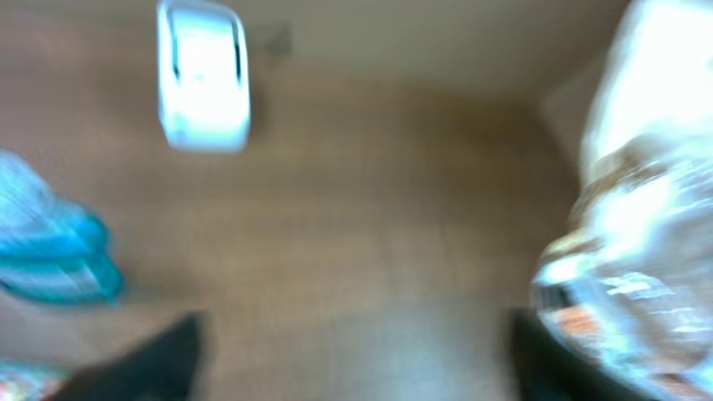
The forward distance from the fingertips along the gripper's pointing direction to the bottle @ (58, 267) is 10.6 centimetres.
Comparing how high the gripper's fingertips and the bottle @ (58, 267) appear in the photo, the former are lower.
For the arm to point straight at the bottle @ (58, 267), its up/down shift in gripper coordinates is 6.0 centimetres down.
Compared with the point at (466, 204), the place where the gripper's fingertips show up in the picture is lower.
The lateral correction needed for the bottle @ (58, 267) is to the left.
